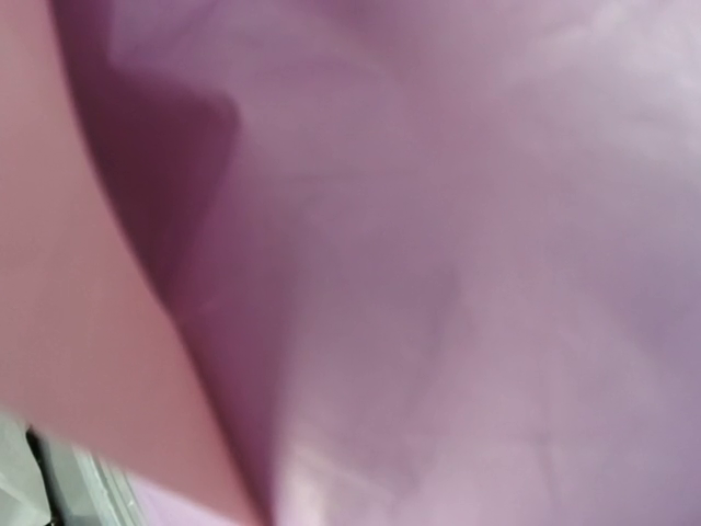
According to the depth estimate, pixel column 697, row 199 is 61 millimeters from the camera.
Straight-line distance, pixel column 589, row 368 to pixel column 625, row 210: 23 millimeters.
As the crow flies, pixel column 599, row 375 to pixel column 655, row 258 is 19 millimeters.
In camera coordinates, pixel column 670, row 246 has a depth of 64 millimeters.
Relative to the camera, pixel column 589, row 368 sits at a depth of 75 millimeters.
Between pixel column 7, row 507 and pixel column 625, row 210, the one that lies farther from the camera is pixel column 7, row 507.
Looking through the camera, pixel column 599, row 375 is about 73 millimeters away.
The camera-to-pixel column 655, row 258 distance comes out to 66 millimeters.
